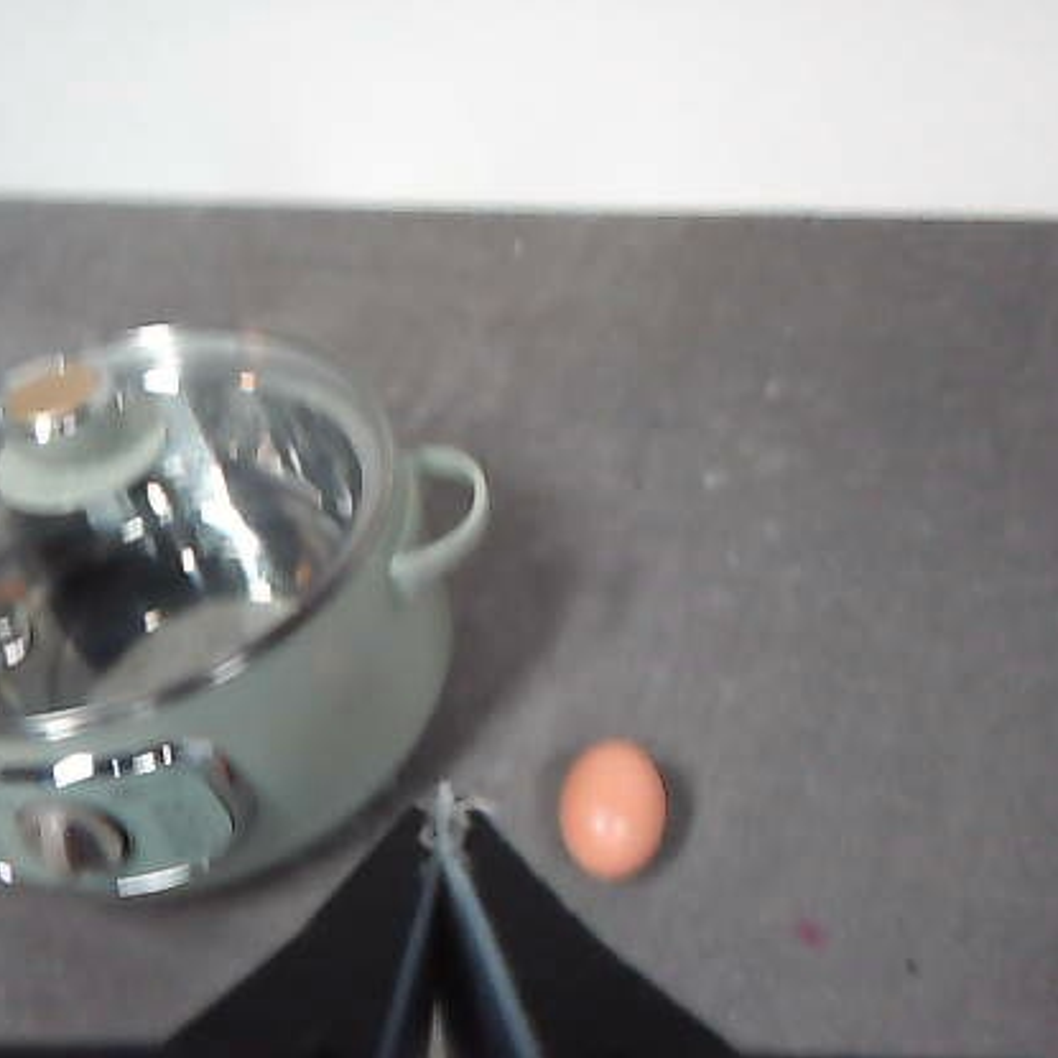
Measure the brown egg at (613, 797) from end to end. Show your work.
Physical size ≈ 5.5 cm
Edge pixels: (613, 740), (613, 878)
Size in pixels = 878 − 740 = 138 px
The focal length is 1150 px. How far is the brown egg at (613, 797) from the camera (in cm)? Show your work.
Depth = focal length × physical size ÷ size in pixels = 1150 × 5.5 ÷ 138 = 45.8 cm
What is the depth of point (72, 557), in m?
0.543
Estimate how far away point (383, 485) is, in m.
0.457
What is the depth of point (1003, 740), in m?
0.479
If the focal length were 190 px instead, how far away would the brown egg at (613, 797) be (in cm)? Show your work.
Depth = focal length × physical size ÷ size in pixels = 190 × 5.5 ÷ 138 = 7.6 cm
